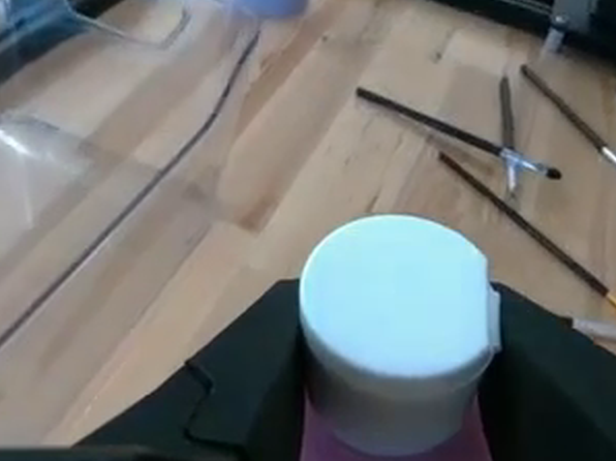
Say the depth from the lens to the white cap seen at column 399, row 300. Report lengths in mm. Along the camera's viewing axis, the white cap seen at column 399, row 300 is 85 mm out.
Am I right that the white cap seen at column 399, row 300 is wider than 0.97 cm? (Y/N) Y
